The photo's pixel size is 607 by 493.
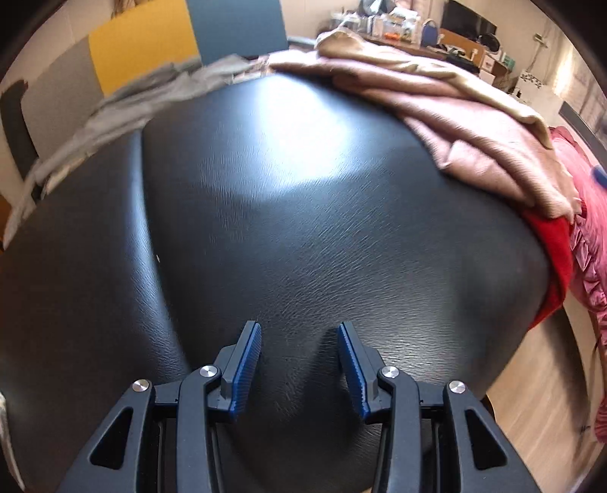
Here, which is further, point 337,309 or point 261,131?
point 261,131

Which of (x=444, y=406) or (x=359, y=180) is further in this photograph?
(x=359, y=180)

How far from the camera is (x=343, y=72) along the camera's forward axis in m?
0.27

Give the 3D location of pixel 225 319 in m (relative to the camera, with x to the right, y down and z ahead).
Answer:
(-0.046, 0.035, 0.137)

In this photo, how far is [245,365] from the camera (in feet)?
0.28

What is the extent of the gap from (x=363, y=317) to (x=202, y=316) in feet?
0.33

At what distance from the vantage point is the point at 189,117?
0.26 meters

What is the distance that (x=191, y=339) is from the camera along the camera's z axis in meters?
0.13

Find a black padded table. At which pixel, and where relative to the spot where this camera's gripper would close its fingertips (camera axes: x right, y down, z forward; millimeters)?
(288,235), offset (-7, -54, 32)

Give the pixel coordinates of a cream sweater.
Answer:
[429,72]

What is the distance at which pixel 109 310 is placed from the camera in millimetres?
134

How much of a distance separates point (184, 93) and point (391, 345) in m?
0.73

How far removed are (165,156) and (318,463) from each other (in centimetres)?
31.6

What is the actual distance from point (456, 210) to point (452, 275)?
0.07m

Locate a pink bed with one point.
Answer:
(592, 235)

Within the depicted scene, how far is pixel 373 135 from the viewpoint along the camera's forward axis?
0.22 meters

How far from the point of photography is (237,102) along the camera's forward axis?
0.27m

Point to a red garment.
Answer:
[550, 243]

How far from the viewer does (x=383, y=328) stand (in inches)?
5.26

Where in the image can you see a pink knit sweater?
[489,152]

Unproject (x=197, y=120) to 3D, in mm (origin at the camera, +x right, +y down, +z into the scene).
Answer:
(-140, -197, 254)

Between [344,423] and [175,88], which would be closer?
[344,423]
